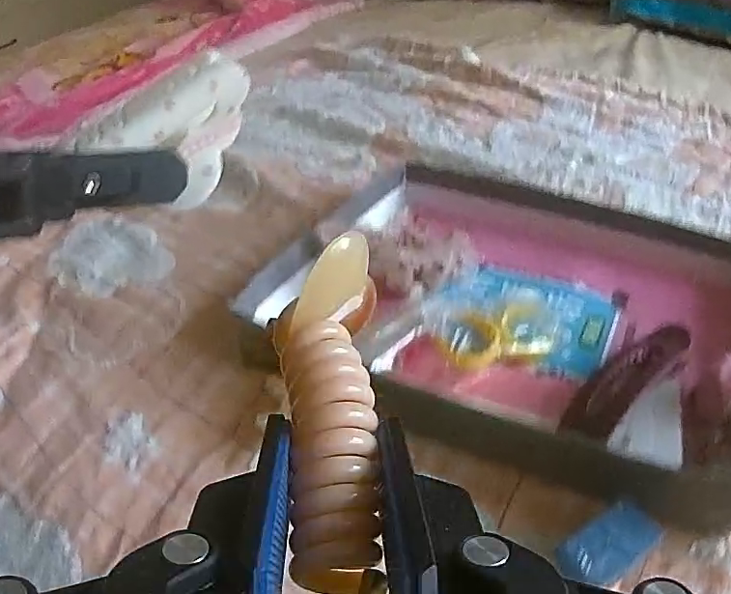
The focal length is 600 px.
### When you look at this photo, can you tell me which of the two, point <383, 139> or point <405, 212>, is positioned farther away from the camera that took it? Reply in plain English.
Point <383, 139>, by depth.

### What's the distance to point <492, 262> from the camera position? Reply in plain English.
42.2 centimetres or so.

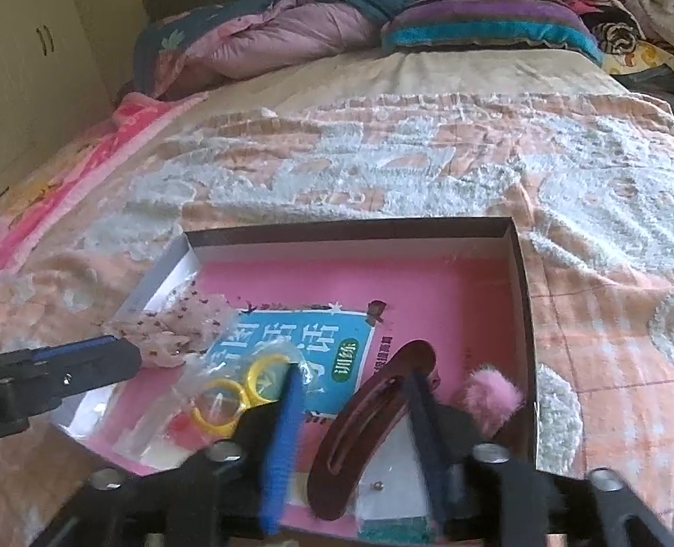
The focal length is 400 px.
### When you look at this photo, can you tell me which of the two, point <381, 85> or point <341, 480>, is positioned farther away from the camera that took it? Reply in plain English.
Point <381, 85>, by depth.

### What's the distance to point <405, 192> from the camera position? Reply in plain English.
40.3 centimetres or so.

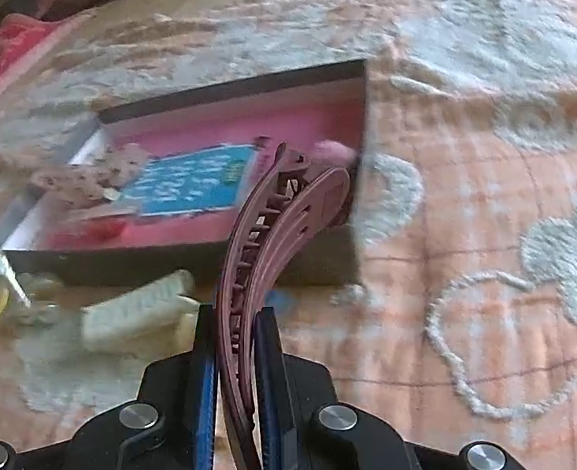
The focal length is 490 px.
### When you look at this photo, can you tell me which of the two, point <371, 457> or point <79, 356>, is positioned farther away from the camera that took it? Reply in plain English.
Point <79, 356>, by depth.

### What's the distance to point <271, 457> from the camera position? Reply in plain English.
7.6 centimetres or so.

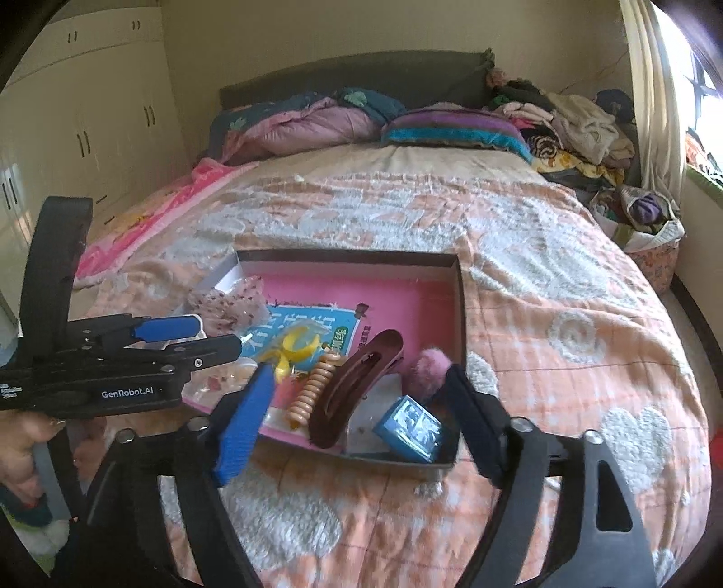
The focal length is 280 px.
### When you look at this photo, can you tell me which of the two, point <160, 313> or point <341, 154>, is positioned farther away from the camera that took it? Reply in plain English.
Point <341, 154>, by depth.

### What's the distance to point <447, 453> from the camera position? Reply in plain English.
13.8 centimetres or so.

